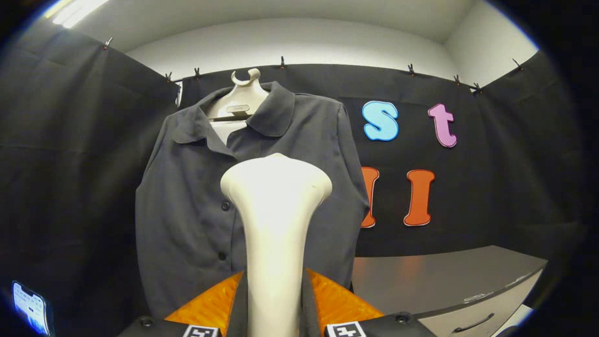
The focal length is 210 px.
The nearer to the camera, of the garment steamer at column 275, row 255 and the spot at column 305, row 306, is the spot at column 305, row 306.
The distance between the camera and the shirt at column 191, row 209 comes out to 33.4 cm.
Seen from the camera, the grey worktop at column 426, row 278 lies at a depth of 37.5 cm.
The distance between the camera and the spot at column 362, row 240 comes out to 101.2 cm.
